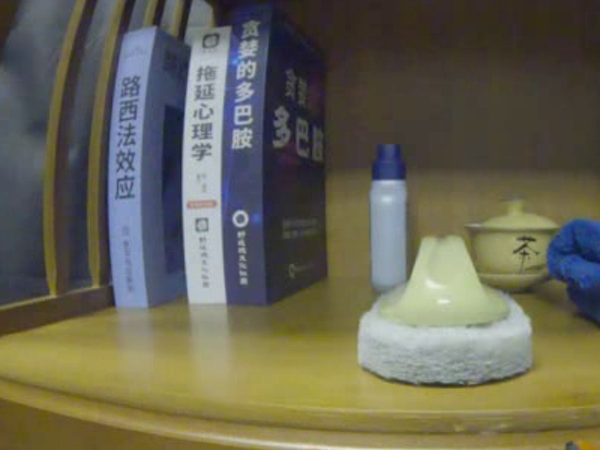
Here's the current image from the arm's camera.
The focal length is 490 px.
camera range to the spot at pixel (314, 63):
461 mm
sensor-to-spot at pixel (129, 413) distance:
167 mm
estimated 3D distance, the small bottle at (390, 219) to the spot at pixel (255, 345):
190 mm
excess range of the pale scrubber at (444, 320) relative to the spot at pixel (312, 422):
28 mm
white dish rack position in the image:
Not visible
lidded cup position in the image:
(512, 246)
